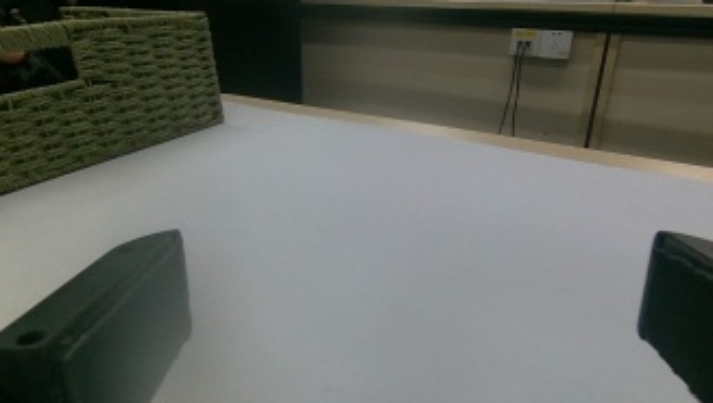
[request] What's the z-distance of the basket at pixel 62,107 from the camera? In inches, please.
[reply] 15.9
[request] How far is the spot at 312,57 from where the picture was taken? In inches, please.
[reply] 70.5
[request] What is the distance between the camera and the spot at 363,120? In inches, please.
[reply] 23.8
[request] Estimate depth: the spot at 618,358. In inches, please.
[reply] 8.0
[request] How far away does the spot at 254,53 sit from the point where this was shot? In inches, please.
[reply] 50.8
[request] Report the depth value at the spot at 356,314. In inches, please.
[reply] 9.3
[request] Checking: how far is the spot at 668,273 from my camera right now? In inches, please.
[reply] 3.2
